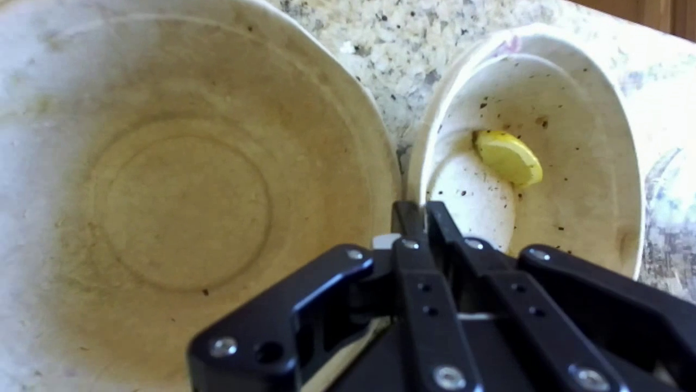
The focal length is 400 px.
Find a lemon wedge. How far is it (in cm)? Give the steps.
Location: (511, 159)
Edges: (476, 131), (537, 182)
Size in pixels = sqrt((537 - 476)**2 + (182 - 131)**2) = 80 px
Real size ~ 5.5 cm
Depth = focal length * real size / size in pixels = 400 * 5.5 / 80 = 27.5 cm
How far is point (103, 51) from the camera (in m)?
0.180
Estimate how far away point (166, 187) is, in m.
0.217
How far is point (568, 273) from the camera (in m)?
0.112
